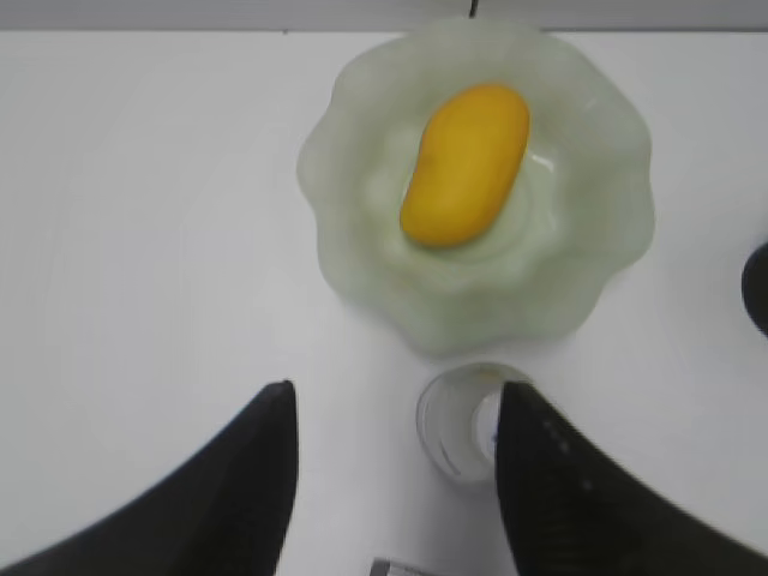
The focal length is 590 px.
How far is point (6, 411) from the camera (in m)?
0.372
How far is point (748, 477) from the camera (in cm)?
35.8
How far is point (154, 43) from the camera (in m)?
0.419
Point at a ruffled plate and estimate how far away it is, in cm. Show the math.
Position in the image: (605, 259)
Edges: (310, 208), (651, 154)
Span in the image = sqrt((651 - 310)^2 + (208 - 154)^2) = 345 px
True span ≈ 19.8 cm
Distance = focal length * true span / span in the image = 590 * 19.8 / 345 = 33.9 cm
